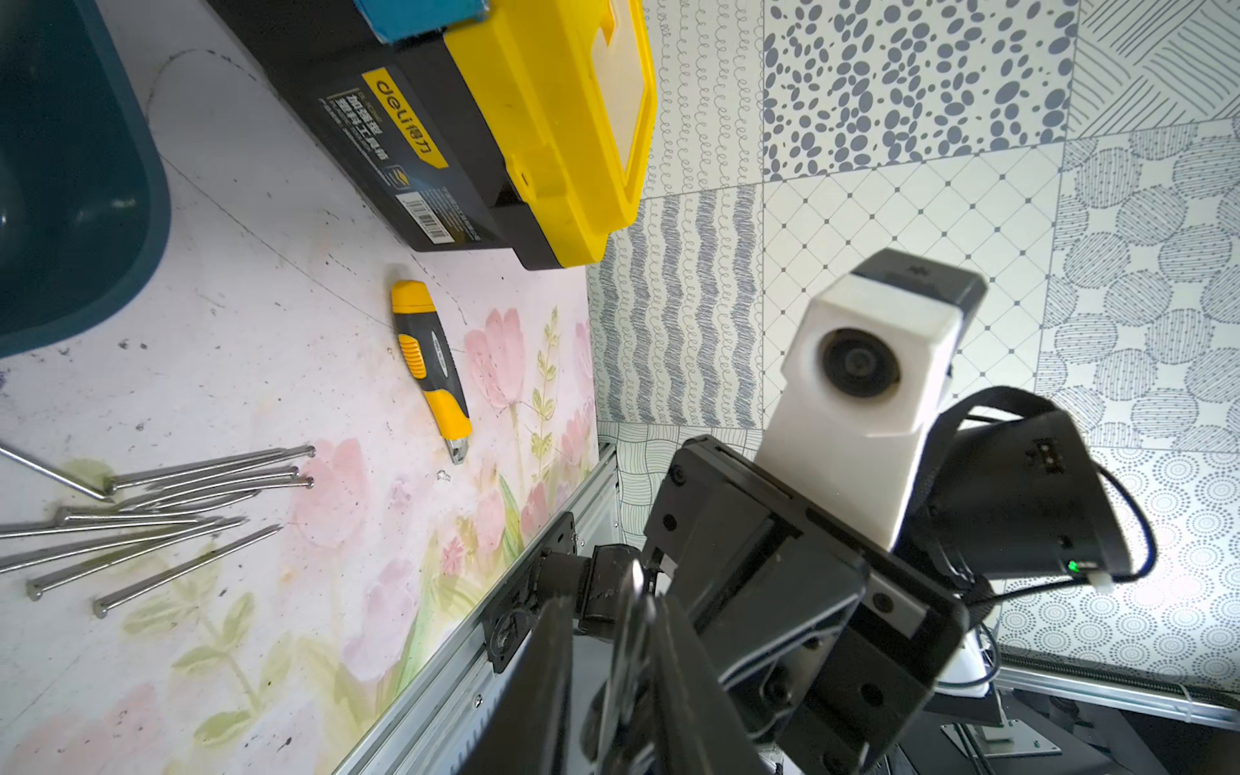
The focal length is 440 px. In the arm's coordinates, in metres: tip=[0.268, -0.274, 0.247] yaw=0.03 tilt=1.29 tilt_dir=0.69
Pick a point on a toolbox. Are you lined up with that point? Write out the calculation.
Toolbox: pixel (536, 100)
Spot straight below the gripper: (72, 547)
Gap right in the image ≈ 0.068 m
Gap up in the image ≈ 0.192 m
Image right, in the arm's axes = (cos(yaw), sin(yaw)) = (cos(0.03), sin(0.03)) = (1.000, 0.030)
Image up, in the arm's axes = (-sin(yaw), cos(yaw)) = (-0.030, 1.000)
Move = gap right × image right + gap up × image up = 0.068 × (1.000, 0.030) + 0.192 × (-0.030, 1.000) = (0.062, 0.194) m
New position = tip + move = (0.268, -0.274) + (0.062, 0.194) = (0.330, -0.080) m
Distance to move = √(0.062² + 0.194²) = 0.204 m
Lined up (within 0.02 m)? 0.204 ≥ 0.02, so no
